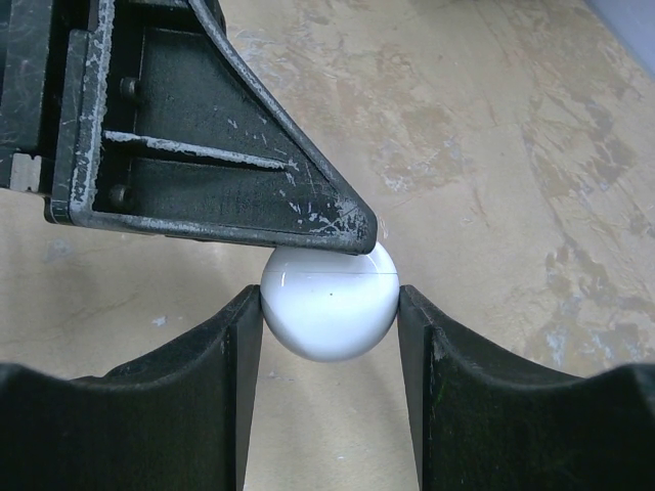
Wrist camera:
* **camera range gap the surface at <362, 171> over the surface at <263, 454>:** 73mm
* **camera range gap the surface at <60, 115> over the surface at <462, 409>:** 30mm
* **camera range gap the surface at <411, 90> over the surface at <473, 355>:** 257mm
